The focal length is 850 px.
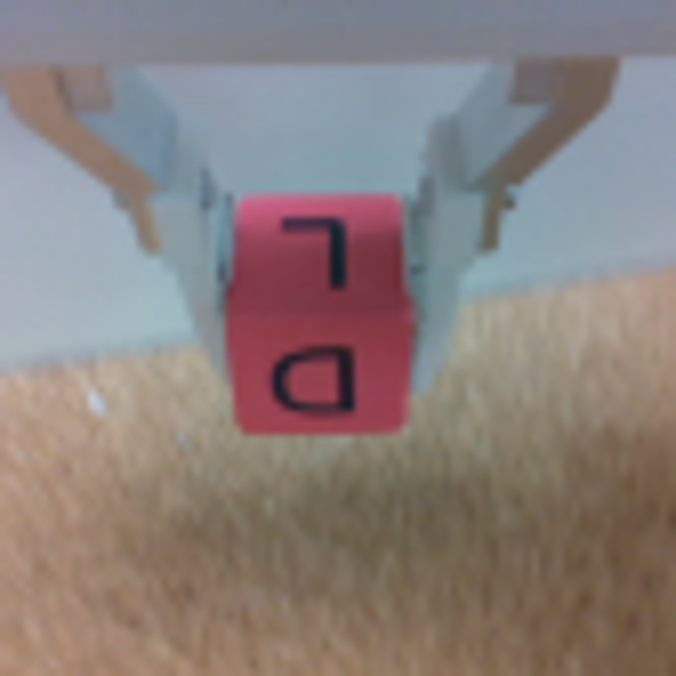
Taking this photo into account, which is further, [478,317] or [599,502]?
[478,317]

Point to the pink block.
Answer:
(325, 317)

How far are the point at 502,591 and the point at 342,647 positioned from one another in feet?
0.157

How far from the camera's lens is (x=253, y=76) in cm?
24.6

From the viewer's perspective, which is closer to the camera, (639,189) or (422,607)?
(422,607)

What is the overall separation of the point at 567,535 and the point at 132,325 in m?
0.155

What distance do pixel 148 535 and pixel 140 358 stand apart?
70mm

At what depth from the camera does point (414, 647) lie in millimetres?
228

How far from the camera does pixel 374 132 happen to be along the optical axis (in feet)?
0.874

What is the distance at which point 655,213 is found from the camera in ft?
1.026

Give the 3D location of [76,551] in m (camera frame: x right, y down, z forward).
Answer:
(-0.078, 0.061, 0.246)

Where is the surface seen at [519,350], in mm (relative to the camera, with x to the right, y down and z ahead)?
(62, 4, 304)

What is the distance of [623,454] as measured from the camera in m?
0.272

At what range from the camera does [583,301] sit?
1.055ft

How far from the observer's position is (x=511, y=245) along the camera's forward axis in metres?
0.309

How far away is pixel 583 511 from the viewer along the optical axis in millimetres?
257

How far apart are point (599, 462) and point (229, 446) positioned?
0.387 feet
